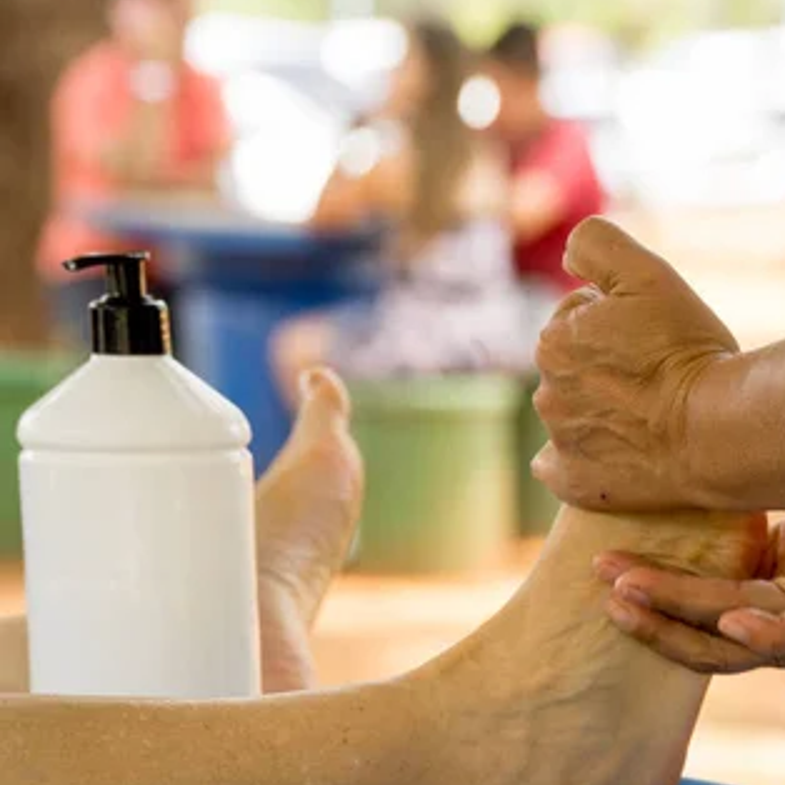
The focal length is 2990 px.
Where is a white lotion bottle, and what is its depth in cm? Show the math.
Pixel: (138, 518)
Opposite edges: (118, 258), (153, 693)
Apparent size = √((153 − 118)² + (693 − 258)²) = 436 px
Actual size ≈ 24.9 cm
Distance = focal length × actual size / apparent size = 2990 × 24.9 / 436 = 170.8 cm
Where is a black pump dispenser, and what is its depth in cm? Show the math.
Pixel: (126, 308)
Opposite edges: (101, 253), (146, 353)
Apparent size = √((146 − 101)² + (353 − 253)²) = 110 px
Actual size ≈ 6.3 cm
Distance = focal length × actual size / apparent size = 2990 × 6.3 / 110 = 171.2 cm
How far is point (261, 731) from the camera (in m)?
1.648
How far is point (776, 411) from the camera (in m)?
1.524
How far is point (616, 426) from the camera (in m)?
1.646
